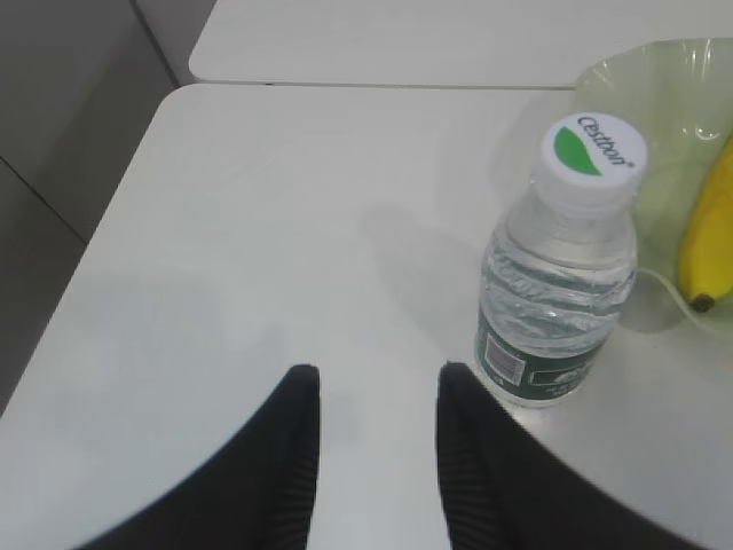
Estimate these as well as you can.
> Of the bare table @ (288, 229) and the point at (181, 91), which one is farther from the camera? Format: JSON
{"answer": "point at (181, 91)"}
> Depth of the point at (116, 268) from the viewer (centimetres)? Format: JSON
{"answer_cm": 39.2}
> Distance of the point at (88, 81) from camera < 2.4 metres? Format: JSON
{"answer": true}
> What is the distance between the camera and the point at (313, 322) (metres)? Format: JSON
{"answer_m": 0.351}
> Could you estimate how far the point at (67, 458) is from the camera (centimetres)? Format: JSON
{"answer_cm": 32.1}
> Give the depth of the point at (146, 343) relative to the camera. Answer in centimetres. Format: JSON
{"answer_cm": 35.7}
